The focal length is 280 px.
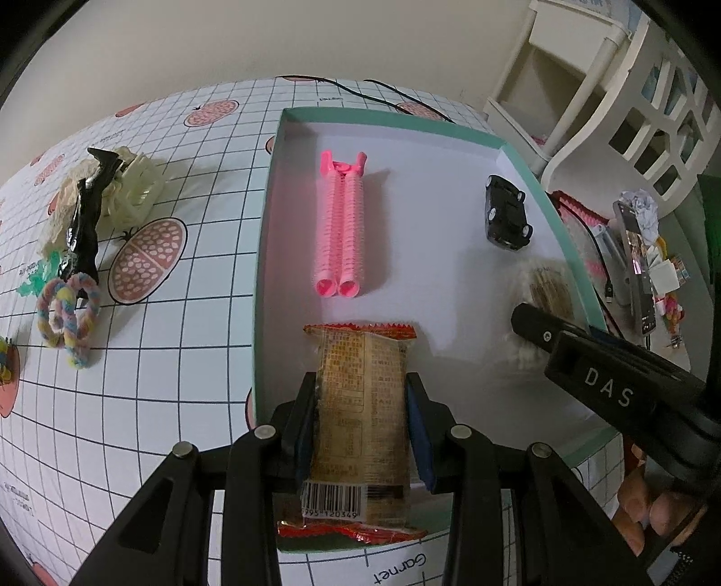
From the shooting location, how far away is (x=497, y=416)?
0.460ft

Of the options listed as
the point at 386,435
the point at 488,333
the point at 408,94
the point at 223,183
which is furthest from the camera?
the point at 408,94

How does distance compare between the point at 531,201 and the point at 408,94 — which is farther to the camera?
the point at 408,94

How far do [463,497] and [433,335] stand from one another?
0.11 m

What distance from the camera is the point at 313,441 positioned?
9.3 centimetres

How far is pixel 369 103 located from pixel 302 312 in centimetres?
29.4

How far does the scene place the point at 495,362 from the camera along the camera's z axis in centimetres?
15.3

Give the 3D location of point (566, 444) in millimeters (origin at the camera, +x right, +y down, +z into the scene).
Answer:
(144, 93, 137)

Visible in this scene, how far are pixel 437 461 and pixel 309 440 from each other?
0.04 m

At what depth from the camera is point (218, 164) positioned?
0.627 ft

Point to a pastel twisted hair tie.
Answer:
(67,310)

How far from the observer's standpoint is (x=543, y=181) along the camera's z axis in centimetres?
25.8

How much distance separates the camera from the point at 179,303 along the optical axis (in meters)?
0.14

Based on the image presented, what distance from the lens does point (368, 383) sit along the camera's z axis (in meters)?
0.10

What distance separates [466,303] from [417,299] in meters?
0.03

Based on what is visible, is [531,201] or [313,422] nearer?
[313,422]

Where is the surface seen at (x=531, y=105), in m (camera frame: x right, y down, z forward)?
(0.372, -0.446, 0.391)

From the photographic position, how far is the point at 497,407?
142 millimetres
